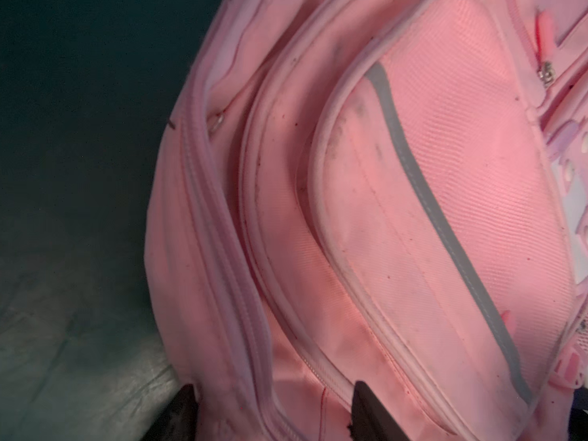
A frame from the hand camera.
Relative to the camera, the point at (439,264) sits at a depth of 0.145 m.
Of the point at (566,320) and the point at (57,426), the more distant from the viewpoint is the point at (566,320).
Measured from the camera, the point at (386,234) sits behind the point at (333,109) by 0.024 m.
